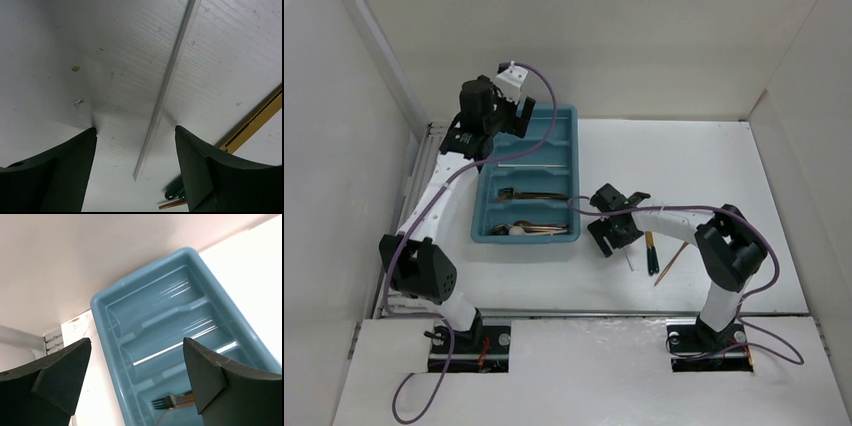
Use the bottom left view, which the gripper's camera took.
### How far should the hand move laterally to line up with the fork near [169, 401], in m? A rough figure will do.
right: 0.07 m

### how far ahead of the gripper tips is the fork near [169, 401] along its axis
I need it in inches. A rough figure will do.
1 in

